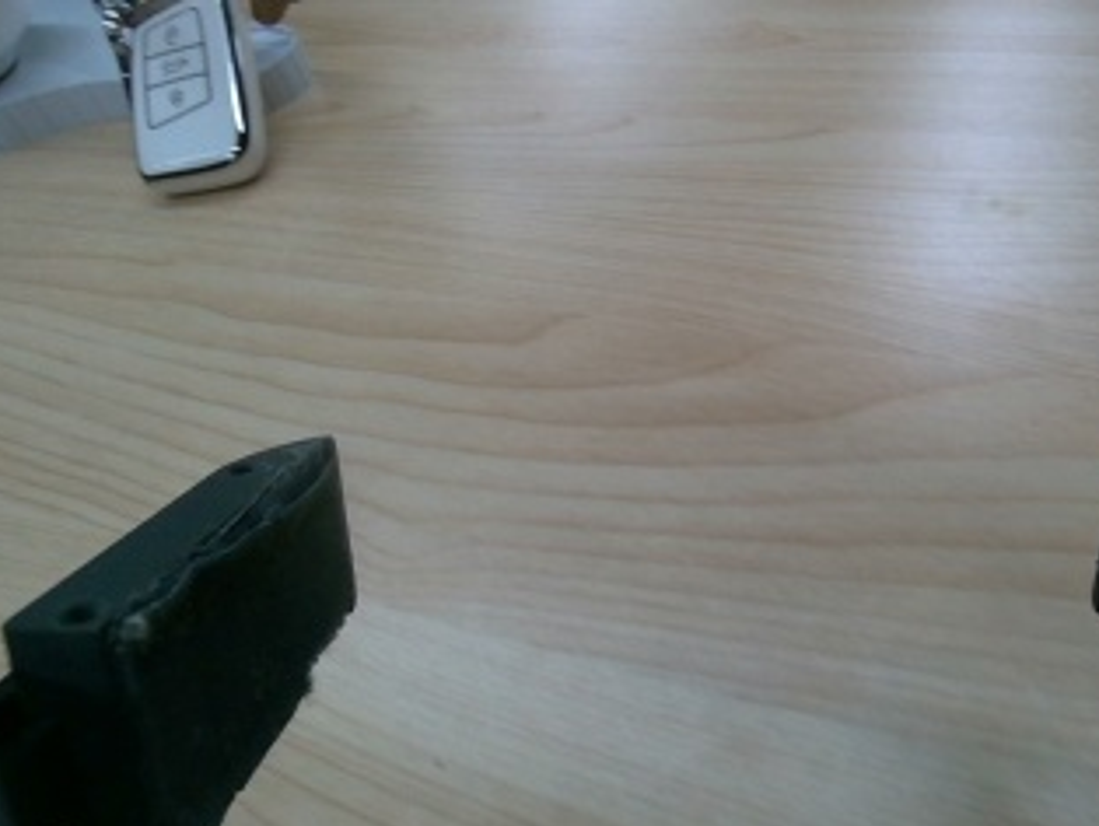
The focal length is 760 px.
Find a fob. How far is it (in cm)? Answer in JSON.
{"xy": [194, 78], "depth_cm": 25.3}
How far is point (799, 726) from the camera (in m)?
0.123
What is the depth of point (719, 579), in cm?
14.2
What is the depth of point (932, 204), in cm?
20.6
